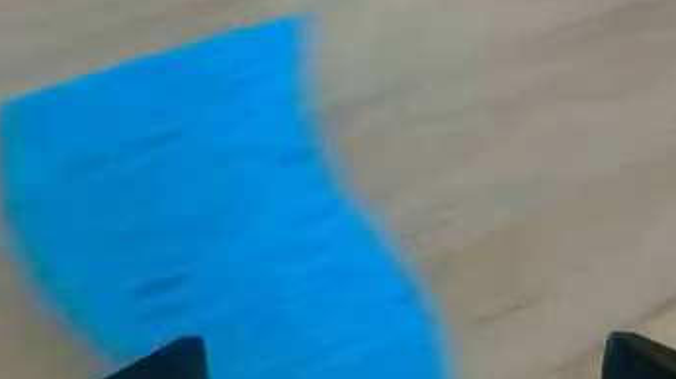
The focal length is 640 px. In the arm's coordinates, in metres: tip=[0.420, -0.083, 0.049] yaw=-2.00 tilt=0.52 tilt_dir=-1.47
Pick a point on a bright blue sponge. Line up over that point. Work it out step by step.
Bright blue sponge: pixel (188, 227)
Going straight down, the gripper lands at: (294, 305)
Gap right in the image ≈ -0.025 m
Gap up in the image ≈ 0.019 m
Image right, in the arm's axes = (cos(yaw), sin(yaw)) = (cos(-2.00), sin(-2.00)) = (-0.416, -0.909)
Image up, in the arm's axes = (-sin(yaw), cos(yaw)) = (0.909, -0.416)
Move = gap right × image right + gap up × image up = -0.025 × (-0.416, -0.909) + 0.019 × (0.909, -0.416) = (0.028, 0.015) m
Target = tip + move = (0.420, -0.083) + (0.028, 0.015) = (0.448, -0.068) m
Length of the move = √(0.028² + 0.015²) = 0.032 m
Lined up already (within 0.02 m)? 0.032 ≥ 0.02, so no
